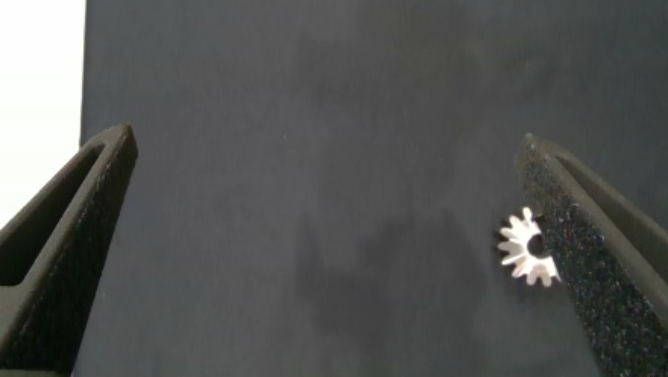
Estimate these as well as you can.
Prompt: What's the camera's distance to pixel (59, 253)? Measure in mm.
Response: 79 mm

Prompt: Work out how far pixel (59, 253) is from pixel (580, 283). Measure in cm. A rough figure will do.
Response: 10 cm

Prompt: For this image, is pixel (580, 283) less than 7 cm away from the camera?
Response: no

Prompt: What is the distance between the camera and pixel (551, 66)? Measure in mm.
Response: 366 mm

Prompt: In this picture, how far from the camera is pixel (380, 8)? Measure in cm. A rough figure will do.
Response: 38 cm

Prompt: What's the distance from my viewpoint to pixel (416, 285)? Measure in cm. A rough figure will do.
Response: 37 cm

